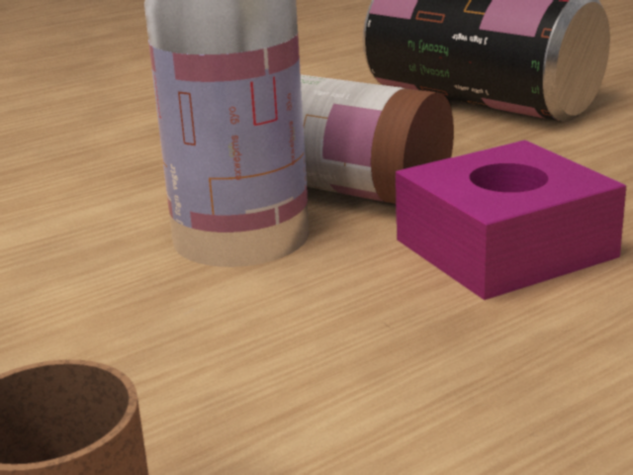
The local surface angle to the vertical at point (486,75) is 11°.
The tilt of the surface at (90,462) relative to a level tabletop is 90°.
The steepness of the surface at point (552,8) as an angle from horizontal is 30°.
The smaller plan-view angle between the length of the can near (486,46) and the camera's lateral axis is 41°.
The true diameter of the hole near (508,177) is 3.0 cm.
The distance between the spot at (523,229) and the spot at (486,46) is 18.4 cm.
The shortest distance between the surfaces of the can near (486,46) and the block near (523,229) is 8.7 cm.
